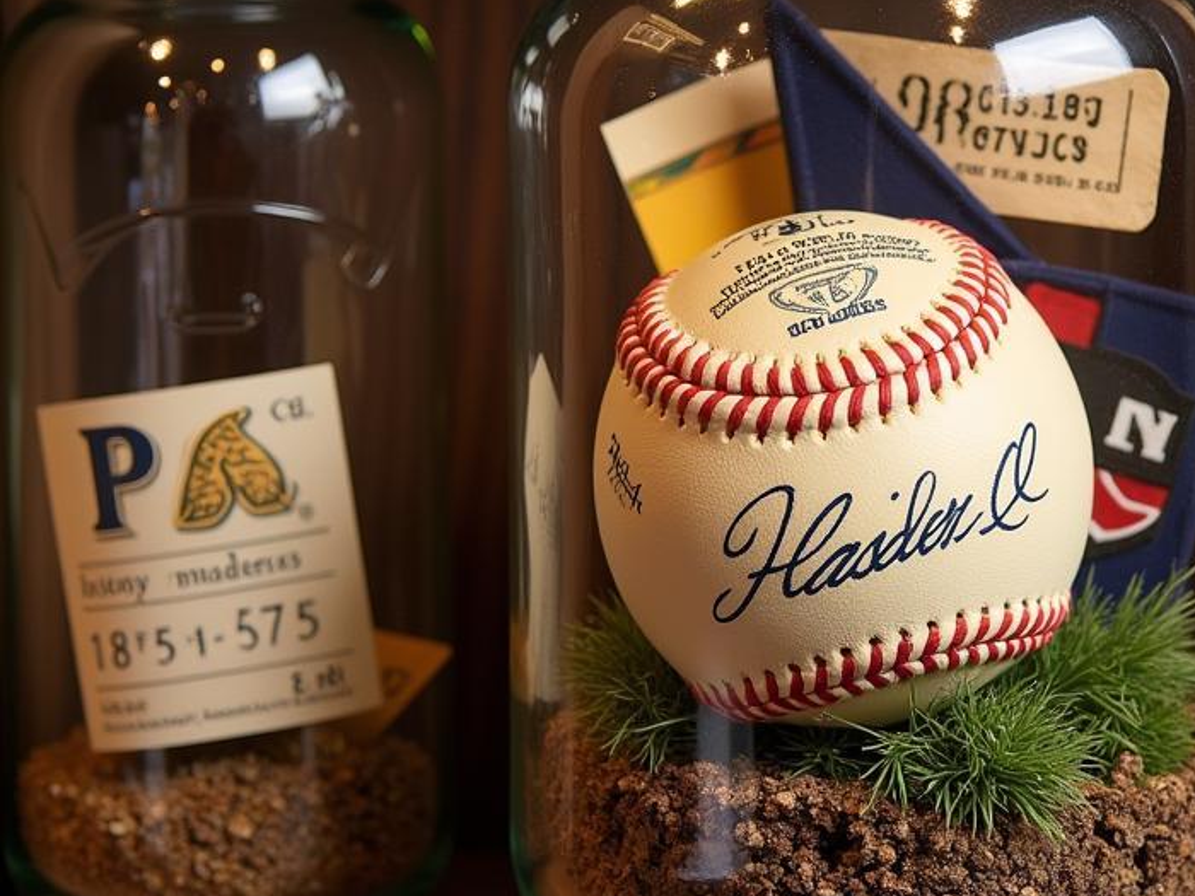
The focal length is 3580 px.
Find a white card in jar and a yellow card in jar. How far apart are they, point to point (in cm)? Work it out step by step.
White card in jar: at (212, 558), depth ≈ 57.6 cm
Yellow card in jar: at (702, 161), depth ≈ 55.7 cm
Offset in the image plane ≈ 10.1 cm
Depth offset = 57.6 - 55.7 = 1.9 cm
Distance = sqrt(offset in the image plane^2 + depth offset^2) = sqrt(10.1^2 + 1.9^2) = 10.3 cm
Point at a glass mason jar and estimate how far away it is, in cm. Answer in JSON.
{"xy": [878, 384], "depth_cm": 50.2}
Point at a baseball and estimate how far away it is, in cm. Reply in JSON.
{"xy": [840, 470], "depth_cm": 50.1}
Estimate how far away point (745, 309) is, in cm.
51.1
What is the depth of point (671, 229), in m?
0.56
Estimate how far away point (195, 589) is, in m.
0.57
